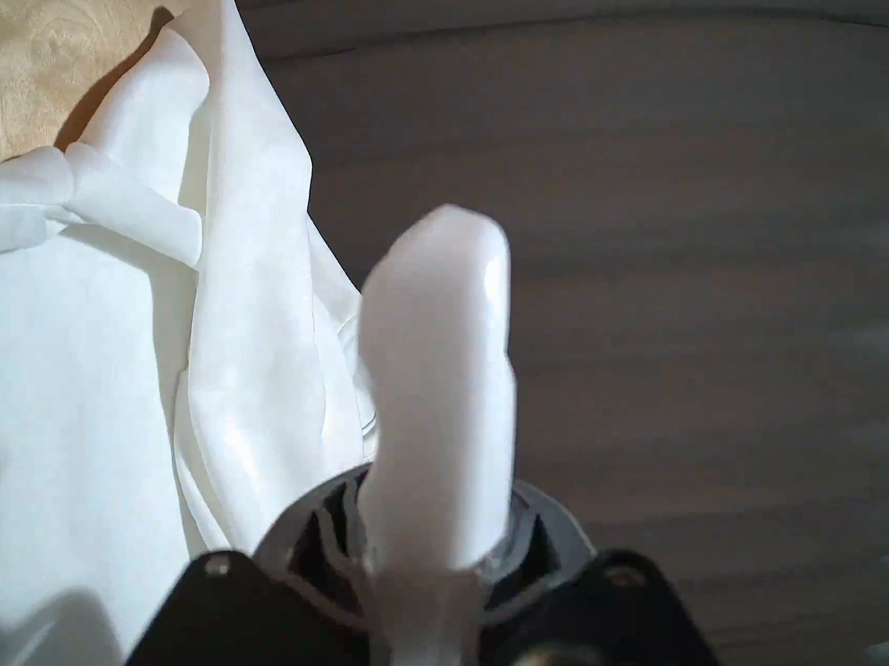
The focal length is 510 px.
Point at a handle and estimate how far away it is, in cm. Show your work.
Position in the image: (442, 425)
Edge pixels: (366, 475), (513, 480)
Span in the image = √((513 - 366)² + (480 - 475)²) = 147 px
Actual span ≈ 2.7 cm
Depth = focal length · actual span / span in the image = 510 · 2.7 / 147 = 9.4 cm
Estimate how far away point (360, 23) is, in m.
0.84
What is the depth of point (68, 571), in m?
0.18
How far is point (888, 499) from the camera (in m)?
1.05
